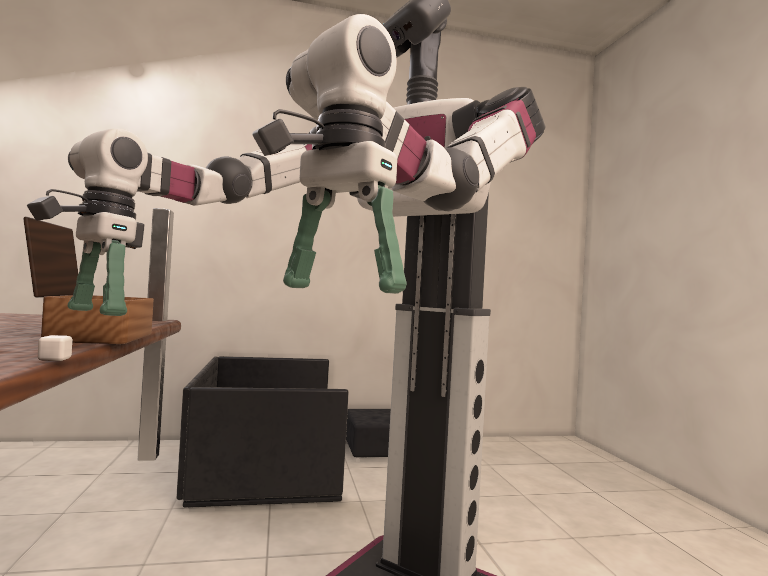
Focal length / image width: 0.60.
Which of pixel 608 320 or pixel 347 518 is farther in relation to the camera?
pixel 608 320

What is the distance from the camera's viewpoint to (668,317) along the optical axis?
248.4 cm

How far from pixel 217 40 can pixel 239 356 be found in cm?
182.5

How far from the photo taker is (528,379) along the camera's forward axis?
3123 mm

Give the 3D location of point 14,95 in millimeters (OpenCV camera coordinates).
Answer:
(-1955, -1019, 2486)

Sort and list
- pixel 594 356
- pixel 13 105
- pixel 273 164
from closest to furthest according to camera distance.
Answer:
1. pixel 273 164
2. pixel 13 105
3. pixel 594 356

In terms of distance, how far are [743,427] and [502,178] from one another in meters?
1.856

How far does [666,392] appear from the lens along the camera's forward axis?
246.9cm

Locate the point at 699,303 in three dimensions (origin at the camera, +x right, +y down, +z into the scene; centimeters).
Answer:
(154.8, 7.6, 230.5)

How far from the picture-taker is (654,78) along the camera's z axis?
2678mm

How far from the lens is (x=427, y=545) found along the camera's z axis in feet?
3.511

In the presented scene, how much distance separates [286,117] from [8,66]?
1445mm

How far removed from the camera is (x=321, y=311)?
2.832 m

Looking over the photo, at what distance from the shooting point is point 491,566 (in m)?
1.582

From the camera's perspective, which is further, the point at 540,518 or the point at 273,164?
the point at 540,518

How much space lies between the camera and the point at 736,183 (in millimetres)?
2151

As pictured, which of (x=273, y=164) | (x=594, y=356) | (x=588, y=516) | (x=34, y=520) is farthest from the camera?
(x=594, y=356)

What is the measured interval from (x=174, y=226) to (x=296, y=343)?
95.9 cm

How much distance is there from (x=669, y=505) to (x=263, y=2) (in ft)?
11.152

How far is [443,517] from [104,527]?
135.1 cm

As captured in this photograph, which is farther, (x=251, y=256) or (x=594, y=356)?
(x=594, y=356)

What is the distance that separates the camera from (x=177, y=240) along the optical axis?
2.659 meters

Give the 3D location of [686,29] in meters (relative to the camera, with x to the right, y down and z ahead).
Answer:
(1.595, -1.363, 2.477)
